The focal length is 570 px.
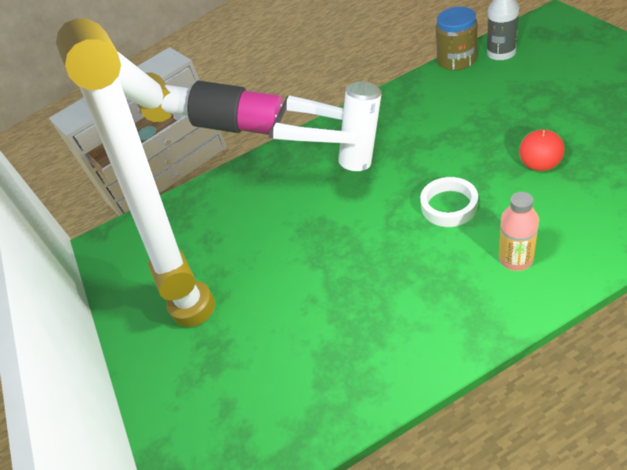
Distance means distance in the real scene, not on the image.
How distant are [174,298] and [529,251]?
1.789ft

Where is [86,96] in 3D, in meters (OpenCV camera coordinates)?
(-0.258, -0.157, 0.645)

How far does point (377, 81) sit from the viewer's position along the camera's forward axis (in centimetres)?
273.5

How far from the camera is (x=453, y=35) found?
1.19 meters

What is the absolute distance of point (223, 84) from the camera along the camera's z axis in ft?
2.91

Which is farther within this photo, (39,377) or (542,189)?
(542,189)

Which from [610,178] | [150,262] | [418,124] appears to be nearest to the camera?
[150,262]

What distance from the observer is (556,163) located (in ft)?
3.20

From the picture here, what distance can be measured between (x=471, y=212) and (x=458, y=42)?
439mm

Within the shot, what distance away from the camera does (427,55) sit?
279.2 cm

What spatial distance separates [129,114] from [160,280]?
27.1cm

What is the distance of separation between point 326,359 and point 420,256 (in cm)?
23.5

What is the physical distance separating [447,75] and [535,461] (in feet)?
3.33

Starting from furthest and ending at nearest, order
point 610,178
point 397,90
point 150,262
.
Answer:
point 397,90, point 610,178, point 150,262

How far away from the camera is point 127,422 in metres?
0.85

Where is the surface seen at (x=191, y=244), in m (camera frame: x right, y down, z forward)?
(-0.229, 0.017, 1.066)

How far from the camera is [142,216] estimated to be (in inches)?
30.39

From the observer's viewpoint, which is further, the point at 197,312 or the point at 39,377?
the point at 197,312

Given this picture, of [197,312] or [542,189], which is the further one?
[542,189]

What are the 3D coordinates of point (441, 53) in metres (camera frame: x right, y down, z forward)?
(0.279, -0.395, 1.236)

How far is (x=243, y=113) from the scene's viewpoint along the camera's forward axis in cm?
87.0

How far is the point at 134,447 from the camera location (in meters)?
0.82

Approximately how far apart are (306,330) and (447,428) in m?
0.89
